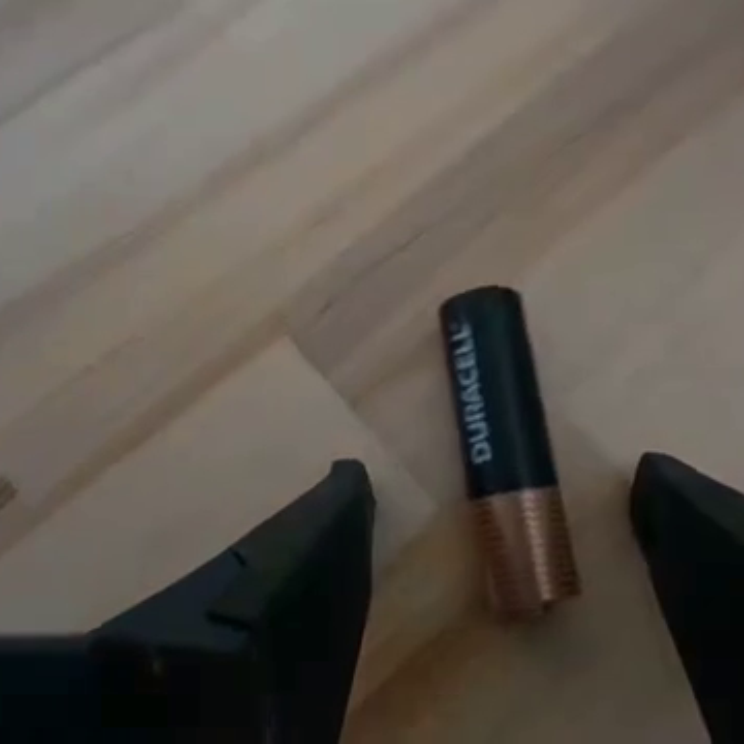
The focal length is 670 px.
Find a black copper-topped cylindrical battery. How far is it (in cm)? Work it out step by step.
Position in the image: (521, 528)
Edges: (473, 289), (538, 611)
Size in the image = sqrt((538 - 473)^2 + (611 - 289)^2) = 328 px
Actual size: about 5.0 cm
Depth = focal length * actual size / size in the image = 670 * 5.0 / 328 = 10.2 cm
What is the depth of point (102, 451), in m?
0.110
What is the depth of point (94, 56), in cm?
13.0
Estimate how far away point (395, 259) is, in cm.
11.8
